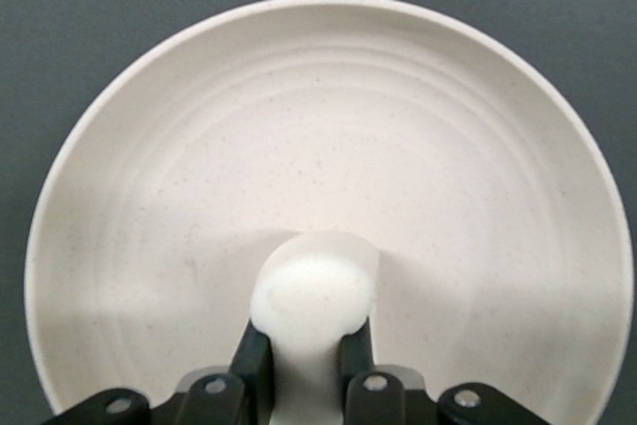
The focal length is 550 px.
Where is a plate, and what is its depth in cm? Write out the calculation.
Location: (364, 115)
Opposite edges: (41, 194), (627, 225)
Apparent size = √((627 − 41)² + (225 − 194)²) = 587 px
Real size ≈ 19.2 cm
Depth = focal length × real size / apparent size = 550 × 19.2 / 587 = 18.0 cm
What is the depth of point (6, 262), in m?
0.202
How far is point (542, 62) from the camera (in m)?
0.197
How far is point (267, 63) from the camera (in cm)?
18.1
